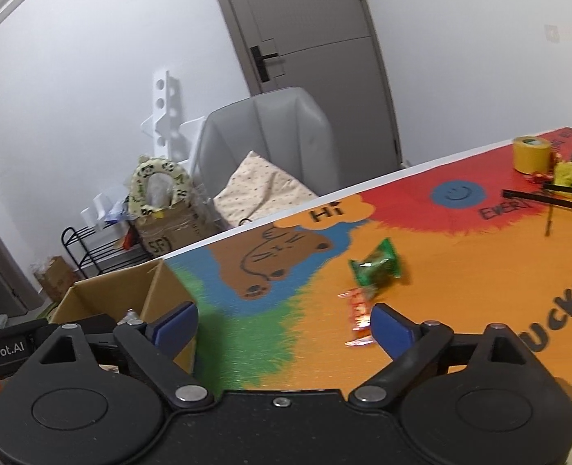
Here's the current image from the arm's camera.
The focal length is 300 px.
distance from camera to pixel (191, 254), in m? -> About 0.523 meters.
distance from camera to pixel (315, 90), in m? -> About 1.765 meters.
distance from camera to pixel (498, 262), in m? -> About 0.293 meters.
distance from camera to pixel (494, 162), in m? -> About 0.476 meters.
distance from camera to pixel (348, 263), in m? -> About 0.382 meters.
distance from camera to pixel (509, 398), in m? -> About 0.046 meters.
